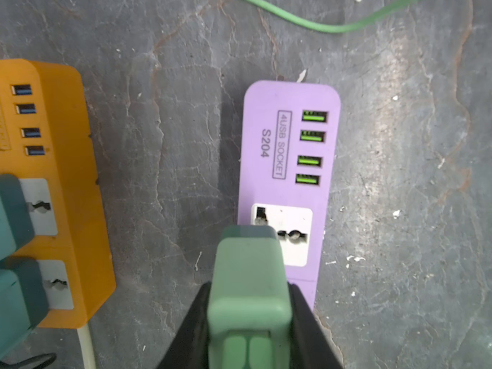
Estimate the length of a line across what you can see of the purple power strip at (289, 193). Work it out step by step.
Real size ≈ 4.8 cm
Opposite edges: (239, 187), (328, 198)
Apparent size = sqrt((328 - 239)^2 + (198 - 187)^2) = 90 px
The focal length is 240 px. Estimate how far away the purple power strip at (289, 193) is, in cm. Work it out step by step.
Distance from the camera = focal length * real size / apparent size = 240 * 4.8 / 90 = 12.8 cm
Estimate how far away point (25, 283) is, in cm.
14.1
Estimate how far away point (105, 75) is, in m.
0.155
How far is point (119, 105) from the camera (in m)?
0.158
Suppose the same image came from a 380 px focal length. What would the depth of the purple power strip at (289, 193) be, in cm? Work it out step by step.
Distance from the camera = focal length * real size / apparent size = 380 * 4.8 / 90 = 20.3 cm
